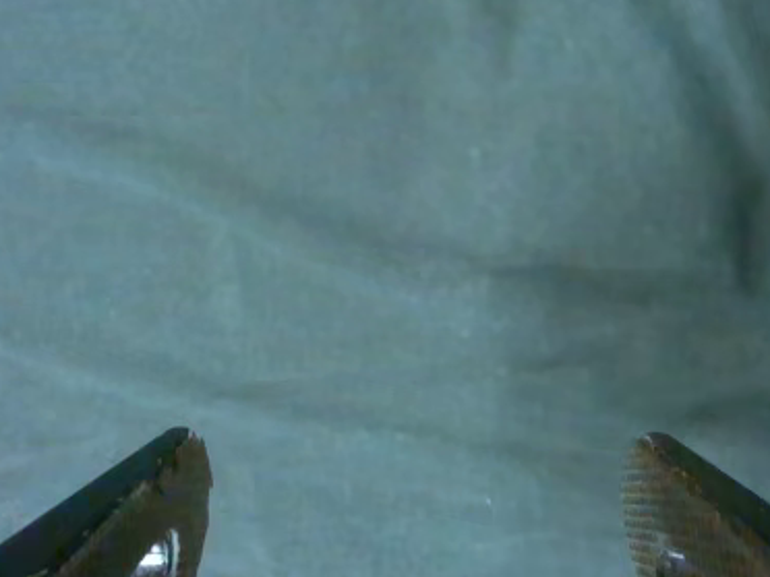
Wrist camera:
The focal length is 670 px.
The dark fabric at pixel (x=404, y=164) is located 14.4 cm from the end effector's fingertips.
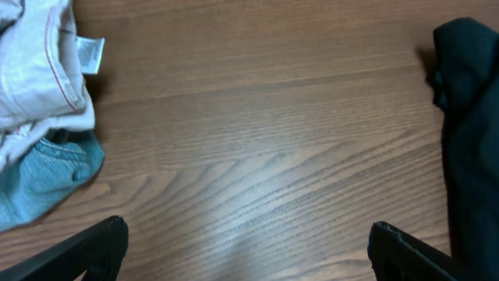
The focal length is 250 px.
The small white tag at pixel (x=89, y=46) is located 23.6 cm from the end effector's fingertips.
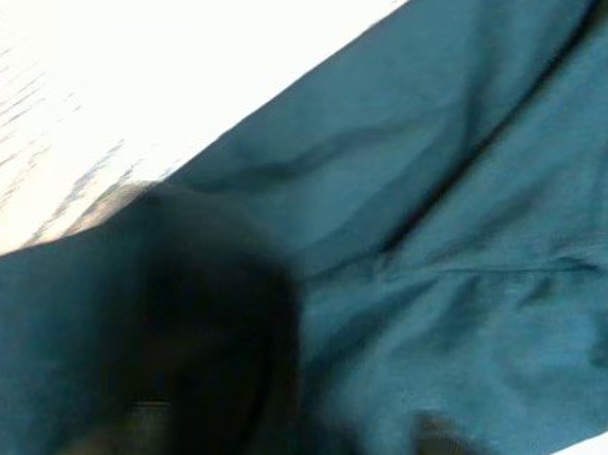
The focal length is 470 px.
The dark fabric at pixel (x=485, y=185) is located 13.8 cm from the end effector's fingertips.
